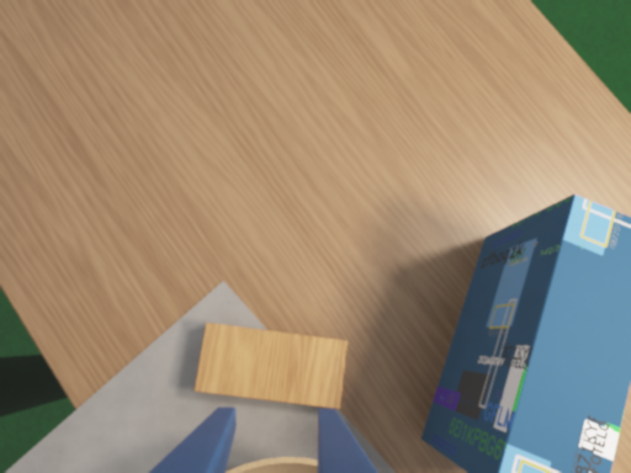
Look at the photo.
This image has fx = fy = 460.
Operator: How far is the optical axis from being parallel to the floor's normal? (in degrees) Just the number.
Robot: 13
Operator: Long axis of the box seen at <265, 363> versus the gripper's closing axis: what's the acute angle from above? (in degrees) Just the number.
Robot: 7
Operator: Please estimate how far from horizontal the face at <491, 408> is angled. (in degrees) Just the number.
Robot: 90
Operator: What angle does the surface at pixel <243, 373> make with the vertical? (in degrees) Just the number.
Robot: 90
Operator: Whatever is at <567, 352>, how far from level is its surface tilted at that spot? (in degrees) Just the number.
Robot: 0
